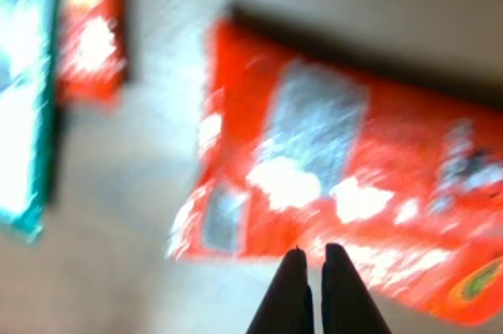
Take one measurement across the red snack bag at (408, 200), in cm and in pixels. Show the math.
Physical size ~ 8.6 cm
Endpoints: (384, 293), (436, 93)
Apparent size = sqrt((436 - 384)**2 + (293 - 93)**2) = 207 px
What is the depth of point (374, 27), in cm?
17.9
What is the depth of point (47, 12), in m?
0.171
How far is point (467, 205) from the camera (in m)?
0.174
